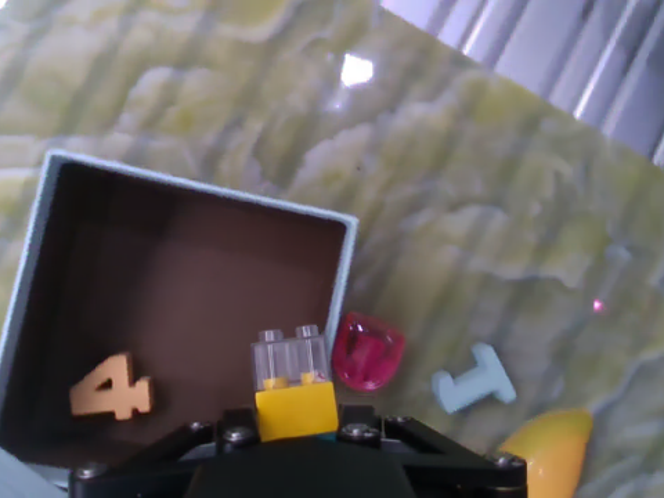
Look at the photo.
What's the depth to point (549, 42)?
15.3 inches
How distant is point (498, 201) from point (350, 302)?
4.3 inches
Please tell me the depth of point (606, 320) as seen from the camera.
15.2 inches
